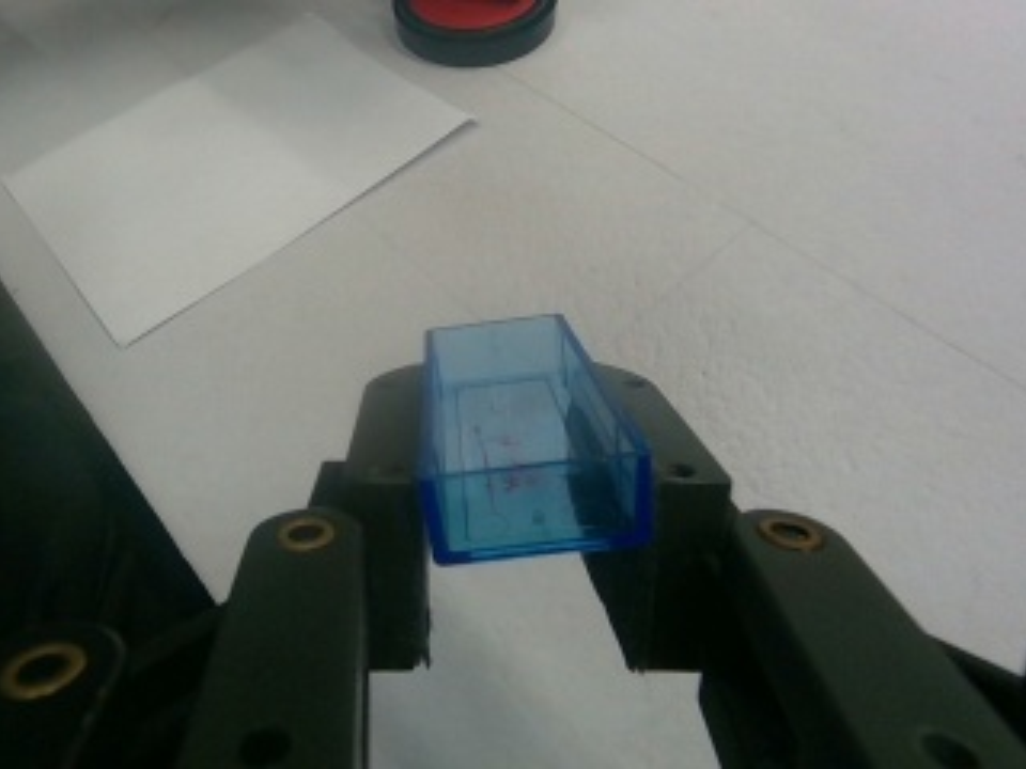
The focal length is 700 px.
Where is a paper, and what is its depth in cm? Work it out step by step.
Pixel: (171, 200)
Endpoints: (65, 261), (375, 68)
Size in pixels = sqrt((375 - 65)^2 + (261 - 68)^2) = 365 px
Actual size ≈ 14.3 cm
Distance = focal length * actual size / size in pixels = 700 * 14.3 / 365 = 27.4 cm
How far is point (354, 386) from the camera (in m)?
0.207
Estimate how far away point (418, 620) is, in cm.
8.0
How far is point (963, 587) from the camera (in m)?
0.164
